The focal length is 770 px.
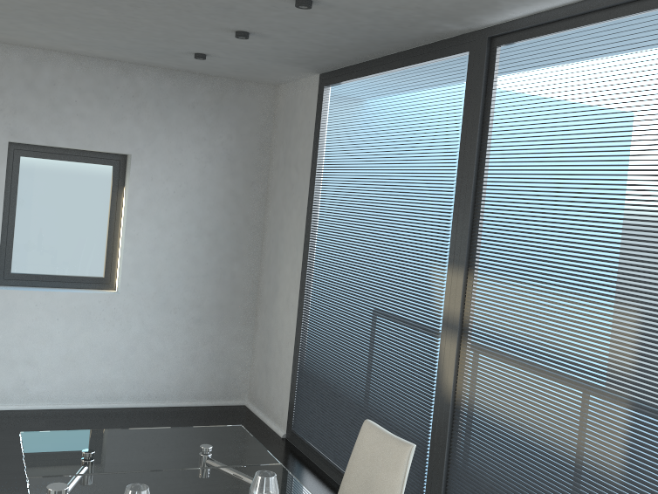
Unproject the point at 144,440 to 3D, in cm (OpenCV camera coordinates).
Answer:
(-75, 79, 316)

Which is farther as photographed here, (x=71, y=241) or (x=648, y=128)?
(x=71, y=241)

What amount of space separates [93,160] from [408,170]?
113 inches

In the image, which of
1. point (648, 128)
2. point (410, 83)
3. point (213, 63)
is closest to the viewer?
point (648, 128)

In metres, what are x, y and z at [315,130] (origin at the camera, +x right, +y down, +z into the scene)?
(-0.10, -0.85, 5.64)

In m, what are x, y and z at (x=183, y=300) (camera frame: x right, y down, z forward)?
(-1.18, 0.44, 6.29)

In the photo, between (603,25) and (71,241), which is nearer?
(603,25)

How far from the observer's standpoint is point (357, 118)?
16.6 ft

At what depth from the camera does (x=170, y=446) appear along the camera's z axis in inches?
123

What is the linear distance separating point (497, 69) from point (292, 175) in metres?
2.52

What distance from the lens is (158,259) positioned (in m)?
6.17

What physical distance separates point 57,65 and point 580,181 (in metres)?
4.12

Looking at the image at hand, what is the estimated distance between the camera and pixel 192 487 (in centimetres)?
272

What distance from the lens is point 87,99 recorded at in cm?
583

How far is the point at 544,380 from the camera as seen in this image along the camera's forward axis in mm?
3275

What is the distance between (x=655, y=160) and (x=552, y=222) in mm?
565

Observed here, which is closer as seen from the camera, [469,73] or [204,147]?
[469,73]

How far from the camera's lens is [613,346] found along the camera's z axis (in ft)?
9.65

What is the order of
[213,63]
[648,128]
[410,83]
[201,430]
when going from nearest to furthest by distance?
[648,128]
[201,430]
[410,83]
[213,63]

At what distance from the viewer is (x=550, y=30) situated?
11.2 feet

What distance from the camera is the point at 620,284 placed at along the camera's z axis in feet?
9.72

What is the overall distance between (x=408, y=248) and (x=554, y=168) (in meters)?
1.19

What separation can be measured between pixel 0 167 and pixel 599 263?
14.3ft
